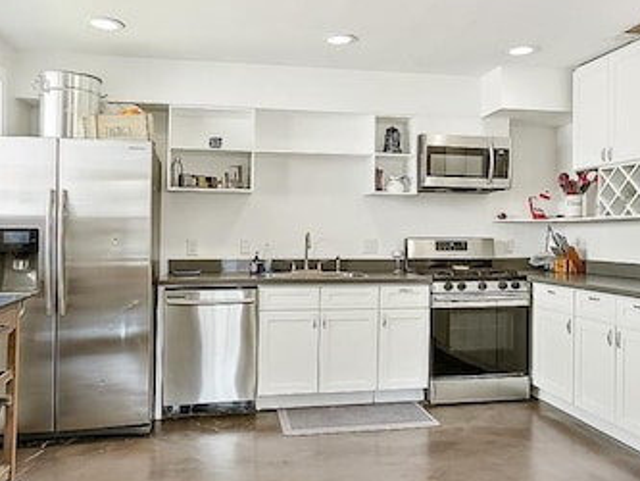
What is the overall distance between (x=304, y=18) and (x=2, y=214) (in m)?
2.11

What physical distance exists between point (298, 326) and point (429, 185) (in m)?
1.49

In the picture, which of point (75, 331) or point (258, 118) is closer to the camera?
point (75, 331)

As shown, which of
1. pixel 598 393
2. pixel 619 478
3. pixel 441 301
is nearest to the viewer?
pixel 619 478

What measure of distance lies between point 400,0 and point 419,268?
7.33 feet

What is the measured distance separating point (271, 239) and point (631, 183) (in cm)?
258

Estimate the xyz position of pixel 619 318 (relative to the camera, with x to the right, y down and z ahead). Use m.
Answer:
(1.74, 0.45, 3.29)

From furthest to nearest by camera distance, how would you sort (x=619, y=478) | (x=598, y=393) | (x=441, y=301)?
(x=441, y=301) > (x=598, y=393) > (x=619, y=478)

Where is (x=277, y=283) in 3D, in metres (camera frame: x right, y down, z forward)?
(-0.29, 0.30, 3.91)

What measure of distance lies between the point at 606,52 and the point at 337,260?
243cm

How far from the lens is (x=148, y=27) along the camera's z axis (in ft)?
11.3

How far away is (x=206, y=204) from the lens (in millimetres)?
4427

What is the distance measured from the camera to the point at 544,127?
492 cm

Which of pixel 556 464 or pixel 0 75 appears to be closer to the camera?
pixel 556 464

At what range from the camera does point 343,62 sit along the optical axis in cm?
417

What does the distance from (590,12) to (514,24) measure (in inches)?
16.2

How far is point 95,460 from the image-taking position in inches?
124

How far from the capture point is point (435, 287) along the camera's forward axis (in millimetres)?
4114

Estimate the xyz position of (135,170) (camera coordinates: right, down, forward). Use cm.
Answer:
(-113, -43, 348)

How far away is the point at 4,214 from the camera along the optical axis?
335 centimetres

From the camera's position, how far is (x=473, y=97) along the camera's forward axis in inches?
180

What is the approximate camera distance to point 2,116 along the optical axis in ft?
12.3
